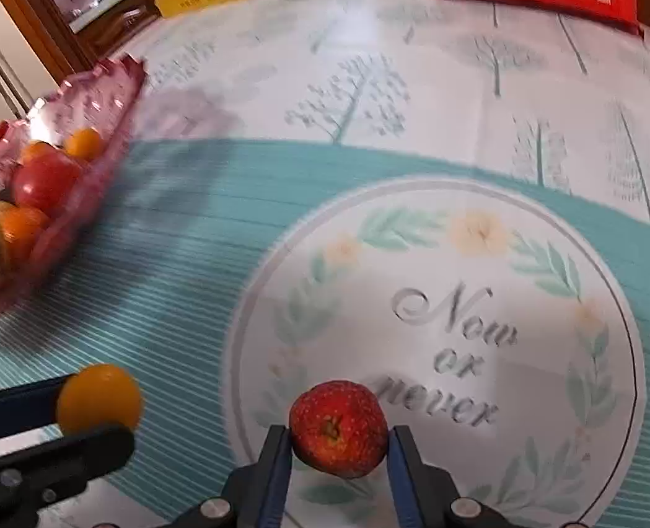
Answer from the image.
### Depth to the spot at pixel (x=542, y=463), please. Use inches. Just the number.
4.7

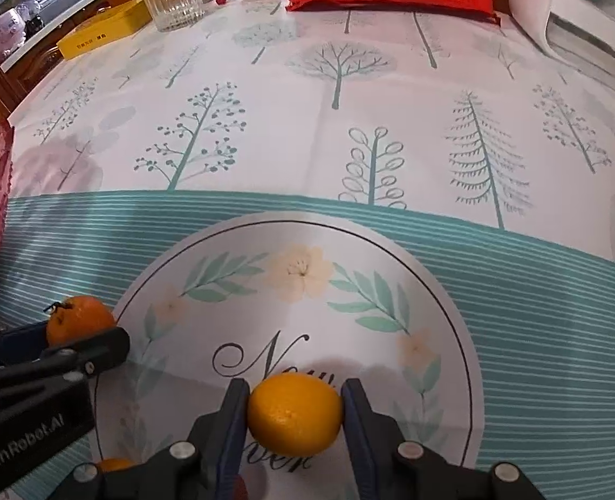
### Depth to the spot at pixel (x=43, y=127), please. Use inches. Just the number.
11.6

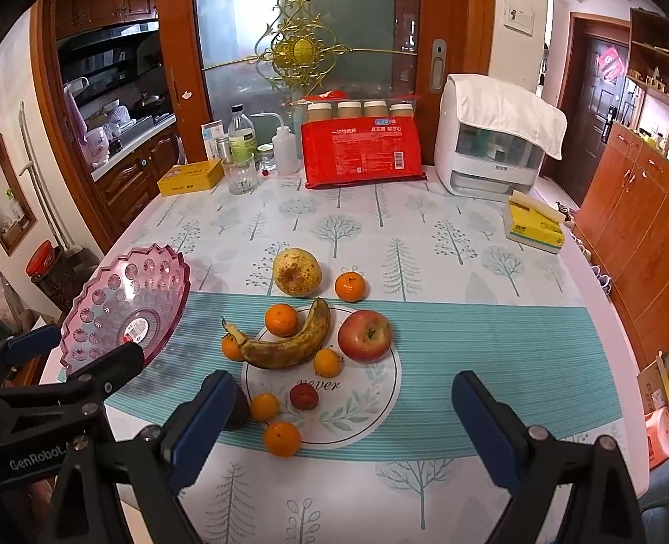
### Depth to the spot at pixel (x=150, y=439), please. Use inches. Just the number.
2.5

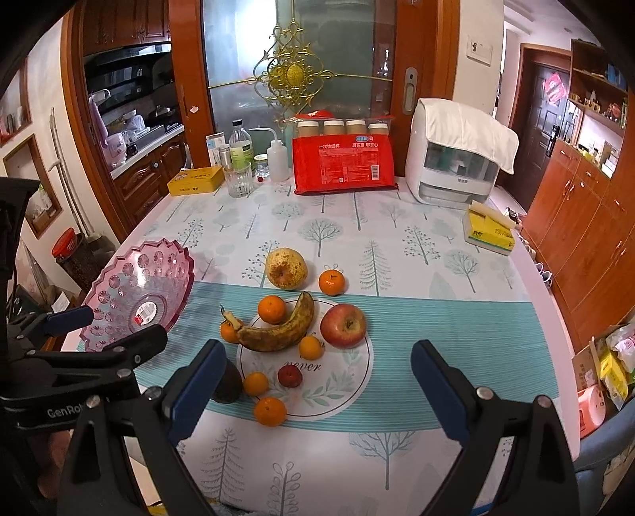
### Depth to the spot at pixel (x=281, y=280), please. Use inches. Just the number.
15.4

